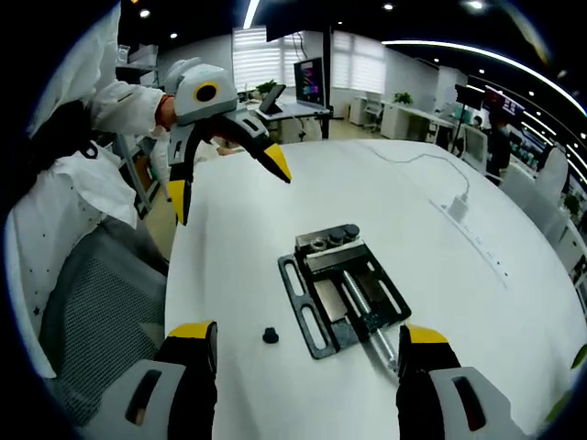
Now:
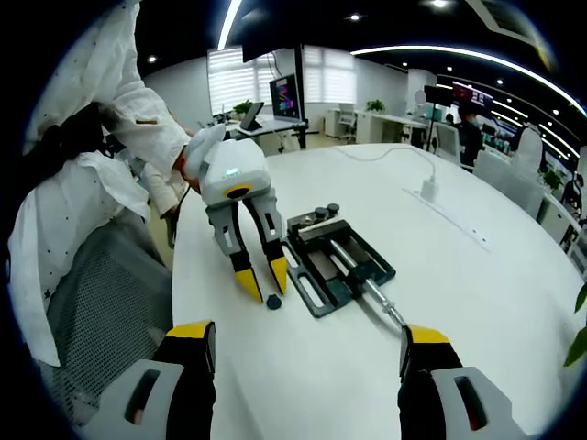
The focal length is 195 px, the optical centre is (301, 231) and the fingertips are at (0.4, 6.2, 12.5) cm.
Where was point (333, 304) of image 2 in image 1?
[335, 348]
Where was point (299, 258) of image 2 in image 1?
[305, 285]
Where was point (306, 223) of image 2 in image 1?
[317, 247]
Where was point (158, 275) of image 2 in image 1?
[152, 281]
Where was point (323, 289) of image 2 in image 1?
[327, 328]
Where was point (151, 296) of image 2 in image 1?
[147, 304]
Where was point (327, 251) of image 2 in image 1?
[338, 280]
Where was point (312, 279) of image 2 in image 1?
[316, 313]
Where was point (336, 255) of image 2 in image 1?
[347, 288]
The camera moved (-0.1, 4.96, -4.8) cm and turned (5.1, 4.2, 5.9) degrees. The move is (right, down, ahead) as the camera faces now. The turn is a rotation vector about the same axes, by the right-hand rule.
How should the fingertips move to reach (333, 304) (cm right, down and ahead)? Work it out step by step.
Match in image 1: (335, 348)
Lens distortion: too large to triangulate
Depth ≈ 22.0 cm
Right of the camera ≈ 3.8 cm
Down from the camera ≈ 8.8 cm
Offset = (right, down, depth) - fingertips = (3.8, 8.8, 22.0) - (0.4, 6.2, 12.5) = (3.4, 2.6, 9.5) cm
Between the fingers? no
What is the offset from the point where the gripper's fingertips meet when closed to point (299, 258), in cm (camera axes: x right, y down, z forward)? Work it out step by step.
Match in image 1: (305, 285)
Lens distortion: small
Without the rotation = (305, 285) rotated by (-5.1, -4.2, -5.9) degrees = (297, 304)
Shift in y = 304 - 258 = 46 px
Pixels from centre = 304 - 231 = 73 px
Depth = (focal length * move down - pixels from centre * move ahead) / shift = (195 * 4.96 - 73 * (-4.8)) / 46 = (967.2 - (-350.4)) / 46 = 1317.6 / 46 = 28.6 cm
Right of the camera = (x - centre x) * depth / focal length = (299 - 301) * 28.6 / 195 = -0.3 cm
Down from the camera = (y - centre y) * depth / focal length = (258 - 231) * 28.6 / 195 = 4.0 cm
Offset = (right, down, depth) - fingertips = (-0.3, 4.0, 28.6) - (0.4, 6.2, 12.5) = (-0.7, -2.2, 16.1) cm
Between the fingers? no
